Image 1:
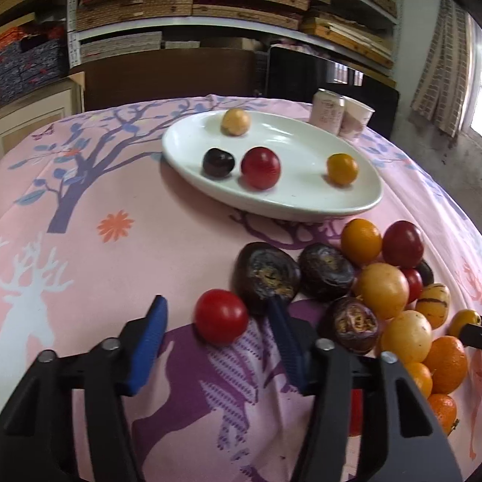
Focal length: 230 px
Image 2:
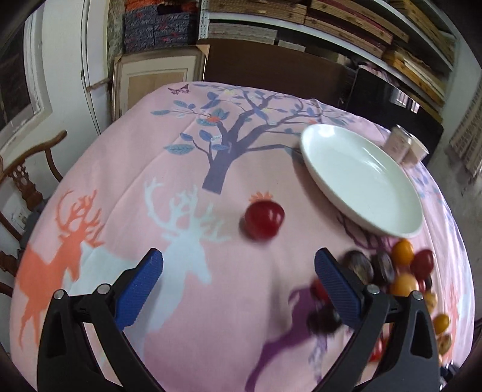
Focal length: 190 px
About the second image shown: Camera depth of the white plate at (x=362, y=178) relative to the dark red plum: farther.
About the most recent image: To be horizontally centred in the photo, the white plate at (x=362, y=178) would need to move left.
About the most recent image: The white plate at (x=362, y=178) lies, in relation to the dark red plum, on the right side of it in the image.
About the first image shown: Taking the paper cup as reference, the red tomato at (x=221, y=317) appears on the left side in the photo.
